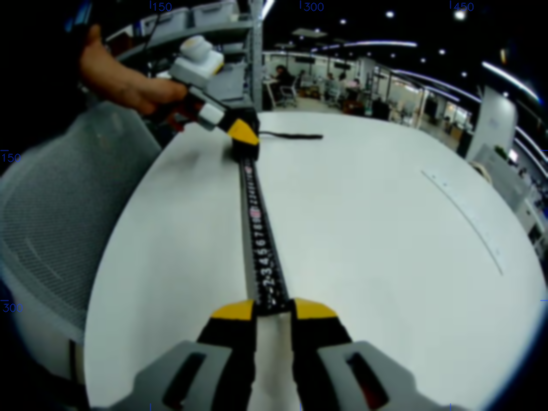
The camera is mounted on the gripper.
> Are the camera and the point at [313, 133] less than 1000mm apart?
yes
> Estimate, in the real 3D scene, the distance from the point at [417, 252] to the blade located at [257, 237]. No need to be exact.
180mm
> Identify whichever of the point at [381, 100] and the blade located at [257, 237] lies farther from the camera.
the point at [381, 100]
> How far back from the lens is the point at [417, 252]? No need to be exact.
157mm
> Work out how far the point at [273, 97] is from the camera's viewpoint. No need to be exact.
3963mm
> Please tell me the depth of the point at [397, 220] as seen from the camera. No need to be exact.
197mm
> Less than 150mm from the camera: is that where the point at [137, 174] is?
no
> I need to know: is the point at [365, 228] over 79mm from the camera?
yes
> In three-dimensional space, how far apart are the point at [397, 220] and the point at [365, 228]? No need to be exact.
57mm
